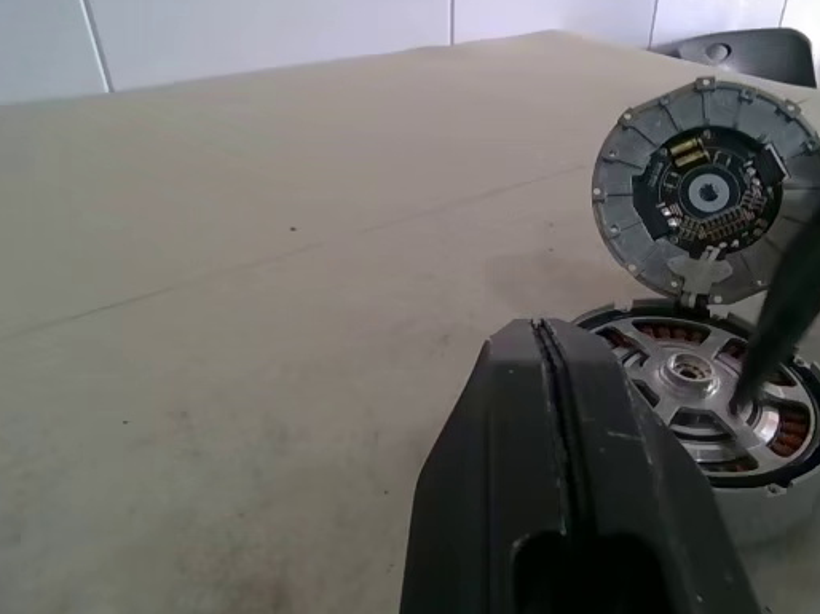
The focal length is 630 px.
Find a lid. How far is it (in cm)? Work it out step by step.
Position in the image: (712, 171)
Edges: (641, 282), (765, 92)
Span in the image = √((765 - 641)² + (282 - 92)²) = 227 px
True span ≈ 7.2 cm
Distance from the camera = focal length × true span / span in the image = 630 × 7.2 / 227 = 20.0 cm
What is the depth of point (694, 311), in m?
0.218
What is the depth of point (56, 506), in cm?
17.9
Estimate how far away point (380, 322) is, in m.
0.263
